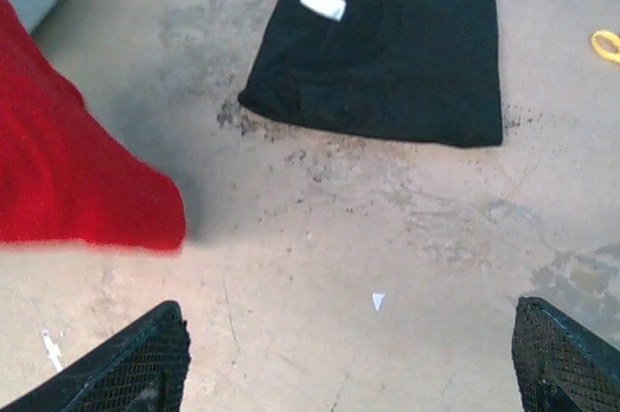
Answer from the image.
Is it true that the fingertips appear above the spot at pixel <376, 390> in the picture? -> Yes.
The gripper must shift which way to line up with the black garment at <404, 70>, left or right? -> Right.
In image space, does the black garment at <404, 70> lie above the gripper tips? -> Yes.
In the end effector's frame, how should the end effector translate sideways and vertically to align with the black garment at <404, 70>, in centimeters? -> 5 cm right, then 6 cm down.
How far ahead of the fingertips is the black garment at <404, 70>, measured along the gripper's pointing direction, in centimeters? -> Approx. 38 cm.
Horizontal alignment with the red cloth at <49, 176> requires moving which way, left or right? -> Left.
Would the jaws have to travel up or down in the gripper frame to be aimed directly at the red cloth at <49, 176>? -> Down.
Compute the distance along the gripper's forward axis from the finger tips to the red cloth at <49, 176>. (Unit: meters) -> Approx. 0.13 m.
